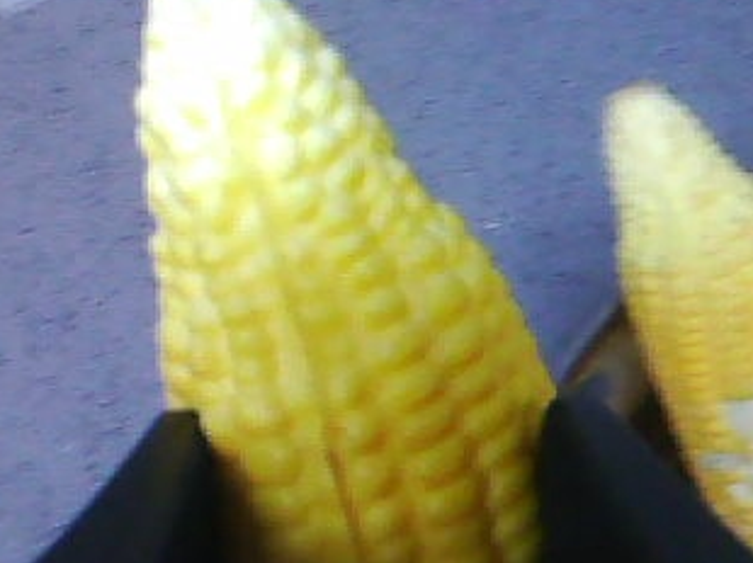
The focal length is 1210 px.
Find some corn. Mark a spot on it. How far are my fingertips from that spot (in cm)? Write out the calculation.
Where the fingertips would meet: pixel (380, 484), depth ≈ 12.0 cm
Corn: pixel (348, 345), depth ≈ 10.8 cm
Forward = object depth - fingertip depth = 10.8 - 12.0 = -1.2 cm
Right of the fingertips ≈ -0.3 cm
Down from the fingertips ≈ -1.6 cm
Total distance = √(forward² + right² + down²) = √((-1.2)² + (-0.3)² + (-1.6)²) = 2.0 cm
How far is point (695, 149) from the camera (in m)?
0.264
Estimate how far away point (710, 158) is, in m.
0.266
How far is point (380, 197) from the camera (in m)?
0.111
